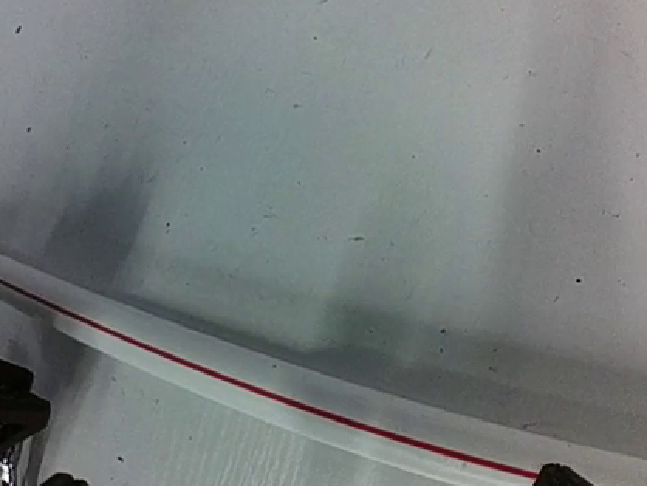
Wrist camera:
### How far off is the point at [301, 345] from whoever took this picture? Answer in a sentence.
Measured from the camera, the point at [301, 345] is 22.2 centimeters away.

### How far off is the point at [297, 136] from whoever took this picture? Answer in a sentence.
Measured from the camera, the point at [297, 136] is 24.6 centimeters away.

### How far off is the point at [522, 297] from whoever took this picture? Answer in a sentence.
Measured from the camera, the point at [522, 297] is 19.8 centimeters away.

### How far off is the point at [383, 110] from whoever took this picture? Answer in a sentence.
Measured from the camera, the point at [383, 110] is 23.5 centimeters away.

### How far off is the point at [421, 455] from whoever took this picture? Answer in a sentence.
Measured from the camera, the point at [421, 455] is 19.5 centimeters away.

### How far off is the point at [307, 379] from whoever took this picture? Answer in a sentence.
Measured from the camera, the point at [307, 379] is 21.6 centimeters away.

